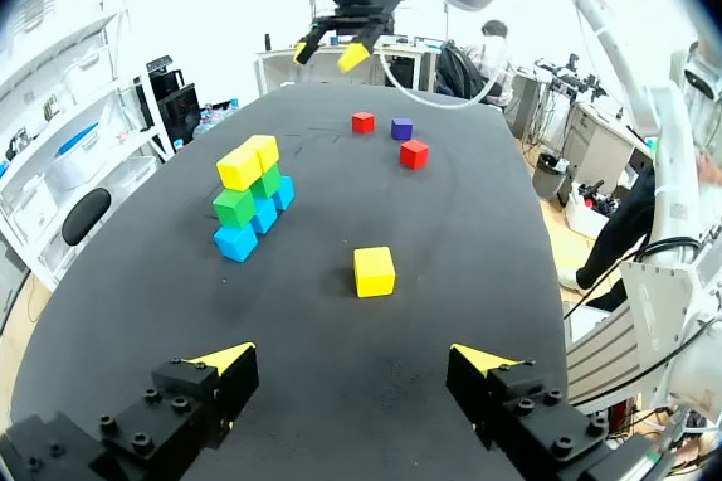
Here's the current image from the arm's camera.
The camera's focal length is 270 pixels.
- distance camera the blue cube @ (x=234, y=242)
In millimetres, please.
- 238 mm, roughly.
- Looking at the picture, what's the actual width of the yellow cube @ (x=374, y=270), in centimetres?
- It measures about 3.2 cm.
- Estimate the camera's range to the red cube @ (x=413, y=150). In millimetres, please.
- Around 342 mm.
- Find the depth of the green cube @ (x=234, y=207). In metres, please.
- Estimated at 0.227 m.
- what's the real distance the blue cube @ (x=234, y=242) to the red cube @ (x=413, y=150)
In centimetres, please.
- Somewhere around 25.9 cm.
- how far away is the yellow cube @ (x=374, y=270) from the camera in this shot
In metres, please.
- The yellow cube @ (x=374, y=270) sits about 0.211 m away.
